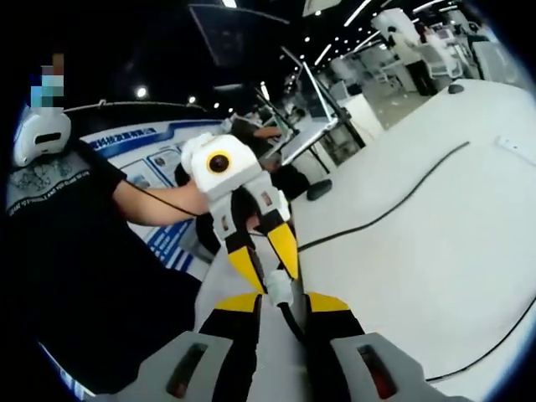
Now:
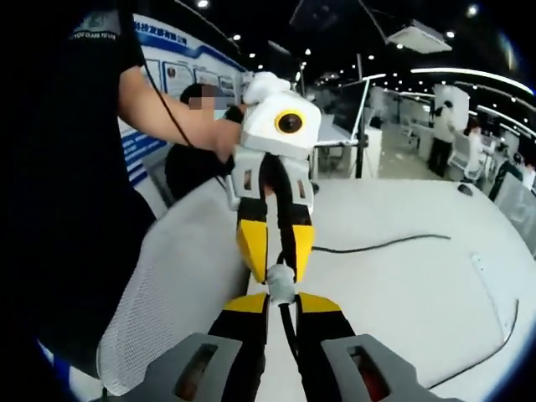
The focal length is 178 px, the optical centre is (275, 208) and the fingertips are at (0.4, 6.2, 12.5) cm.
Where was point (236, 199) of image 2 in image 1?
[223, 242]
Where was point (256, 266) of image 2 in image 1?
[254, 283]
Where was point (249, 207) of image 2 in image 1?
[231, 242]
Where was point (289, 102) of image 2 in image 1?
[207, 150]
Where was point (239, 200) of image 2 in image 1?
[224, 242]
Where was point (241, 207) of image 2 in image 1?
[227, 245]
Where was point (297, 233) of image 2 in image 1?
[273, 237]
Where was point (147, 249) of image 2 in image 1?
[200, 310]
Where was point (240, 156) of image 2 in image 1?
[214, 208]
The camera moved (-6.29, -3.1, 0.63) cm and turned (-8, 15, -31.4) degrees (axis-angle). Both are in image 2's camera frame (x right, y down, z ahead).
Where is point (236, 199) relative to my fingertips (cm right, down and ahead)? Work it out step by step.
In image 1: (223, 242)
Lens distortion: small
Without the rotation = (223, 242) rotated by (8, -15, 31.4) degrees = (165, 171)
Shift in x = 165 - 236 = -71 px
Pixels from centre = 165 - 275 = -110 px
Depth = (focal length * move right - pixels from centre * move ahead) / shift = (178 * (-6.29) - (-110) * 0.63) / (-71) = (-1119.62 - (-69.3)) / (-71) = -1050.32 / (-71) = 14.8 cm
Right of the camera = (x - centre x) * depth / focal length = (236 - 275) * 14.8 / 178 = -3.2 cm
Down from the camera = (y - centre y) * depth / focal length = (199 - 208) * 14.8 / 178 = -0.7 cm
Offset = (right, down, depth) - fingertips = (-3.2, -0.7, 14.8) - (0.4, 6.2, 12.5) = (-3.6, -6.9, 2.3) cm
Would closing now pinch that exact spot? no
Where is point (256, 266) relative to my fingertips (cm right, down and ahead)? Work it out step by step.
In image 1: (254, 283)
Lens distortion: small
Without the rotation = (254, 283) rotated by (8, -15, 31.4) degrees = (176, 226)
Shift in x = 176 - 256 = -80 px
Pixels from centre = 176 - 275 = -99 px
Depth = (focal length * move right - pixels from centre * move ahead) / shift = (178 * (-6.29) - (-99) * 0.63) / (-80) = (-1119.62 - (-62.37)) / (-80) = -1057.25 / (-80) = 13.2 cm
Right of the camera: about -1.5 cm
Down from the camera: about 4.5 cm
Offset = (right, down, depth) - fingertips = (-1.5, 4.5, 13.2) - (0.4, 6.2, 12.5) = (-1.9, -1.7, 0.7) cm
Would closing now pinch that exact spot? maybe
